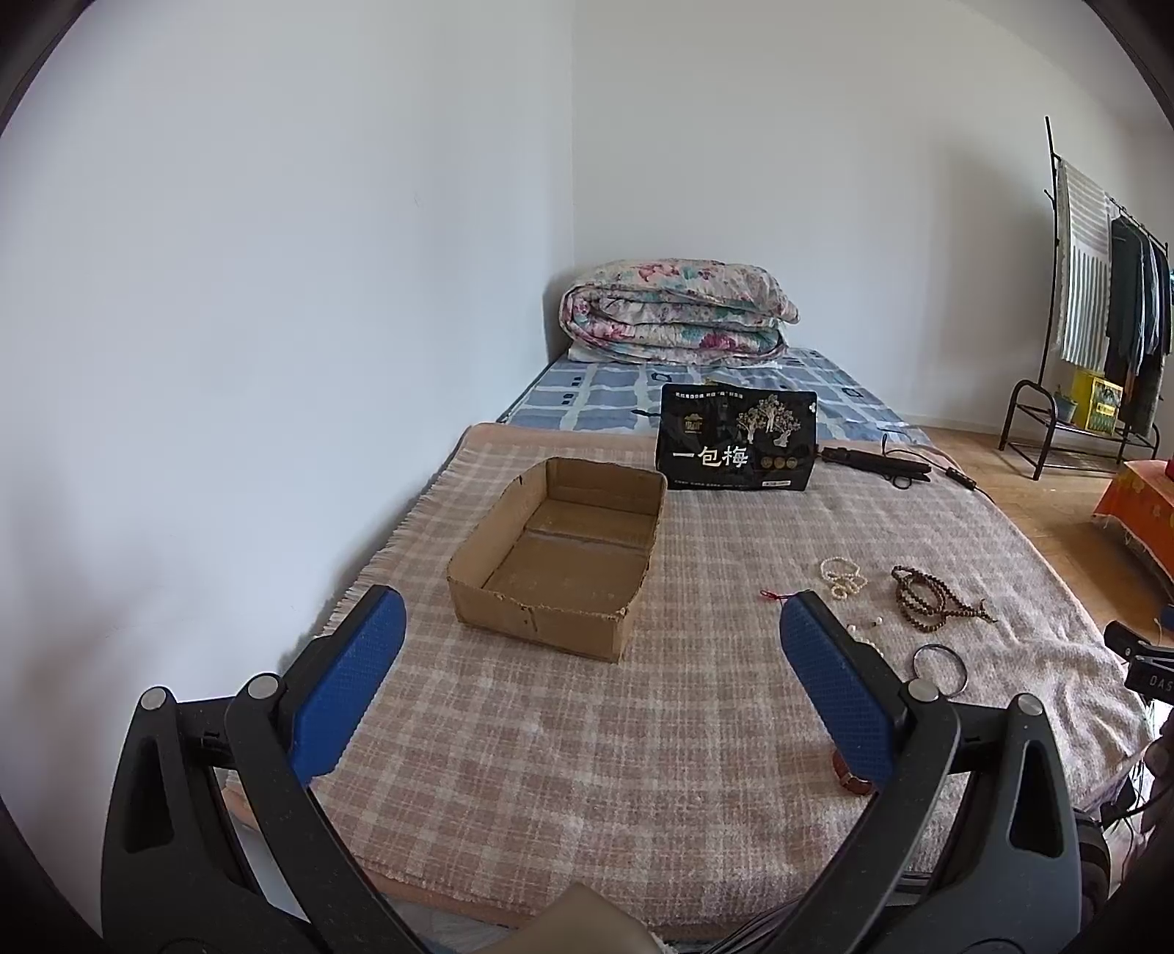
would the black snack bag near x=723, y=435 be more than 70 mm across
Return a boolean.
True
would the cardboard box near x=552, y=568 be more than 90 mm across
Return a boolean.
True
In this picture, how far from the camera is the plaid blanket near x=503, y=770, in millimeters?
275
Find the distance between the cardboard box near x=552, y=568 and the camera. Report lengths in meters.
0.486
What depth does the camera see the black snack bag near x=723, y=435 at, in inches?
24.6
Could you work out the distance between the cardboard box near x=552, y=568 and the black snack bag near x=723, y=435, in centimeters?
31.2
